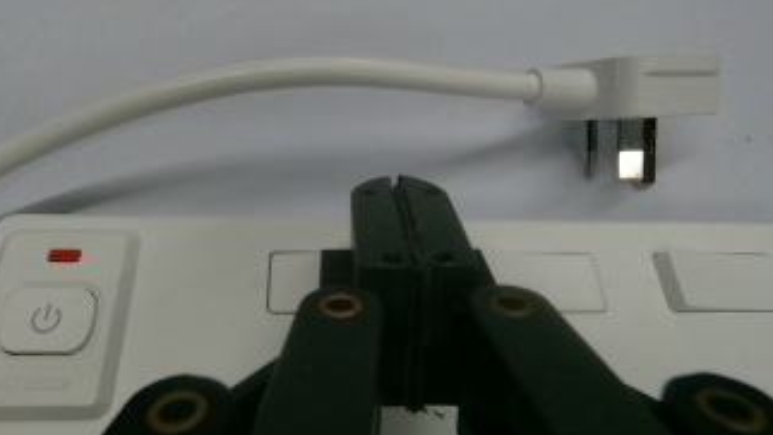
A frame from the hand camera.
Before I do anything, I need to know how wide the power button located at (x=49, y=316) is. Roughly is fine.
About 2 cm.
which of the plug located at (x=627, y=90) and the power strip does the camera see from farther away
It would be the plug.
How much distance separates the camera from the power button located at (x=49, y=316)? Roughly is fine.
10 cm, roughly.
